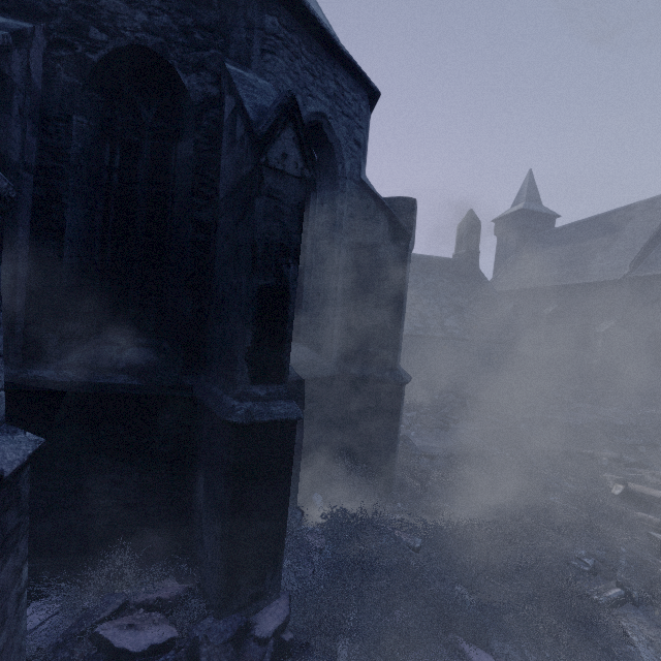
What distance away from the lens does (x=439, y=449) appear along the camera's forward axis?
349 inches

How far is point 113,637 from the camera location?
102 inches

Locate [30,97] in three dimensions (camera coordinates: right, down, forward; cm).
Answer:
(-333, -259, 367)

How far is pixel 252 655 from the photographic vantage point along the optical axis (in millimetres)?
2768

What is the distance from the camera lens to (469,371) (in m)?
20.6

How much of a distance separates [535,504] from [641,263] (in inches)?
838

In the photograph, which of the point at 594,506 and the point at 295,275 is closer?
the point at 295,275

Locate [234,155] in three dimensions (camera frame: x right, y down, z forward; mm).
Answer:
(-1035, -1896, 3580)

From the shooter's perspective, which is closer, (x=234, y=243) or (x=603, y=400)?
(x=234, y=243)

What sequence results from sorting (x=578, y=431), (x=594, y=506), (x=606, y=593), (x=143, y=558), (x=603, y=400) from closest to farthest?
(x=143, y=558)
(x=606, y=593)
(x=594, y=506)
(x=578, y=431)
(x=603, y=400)

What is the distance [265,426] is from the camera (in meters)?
3.12

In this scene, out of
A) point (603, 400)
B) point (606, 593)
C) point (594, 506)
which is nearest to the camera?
point (606, 593)

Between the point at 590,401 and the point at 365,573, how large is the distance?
1902cm

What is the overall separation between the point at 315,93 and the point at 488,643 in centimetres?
706

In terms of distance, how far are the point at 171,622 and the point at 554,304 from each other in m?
27.9

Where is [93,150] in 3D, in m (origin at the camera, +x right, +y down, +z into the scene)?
(-2.92, -2.22, 4.07)

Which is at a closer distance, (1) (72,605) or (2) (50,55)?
(1) (72,605)

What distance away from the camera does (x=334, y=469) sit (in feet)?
19.1

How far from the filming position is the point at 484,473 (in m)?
6.81

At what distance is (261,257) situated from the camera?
3.11 metres

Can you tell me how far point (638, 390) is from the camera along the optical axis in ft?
61.4

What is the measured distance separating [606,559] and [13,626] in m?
6.80

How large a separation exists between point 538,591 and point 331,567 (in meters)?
2.42
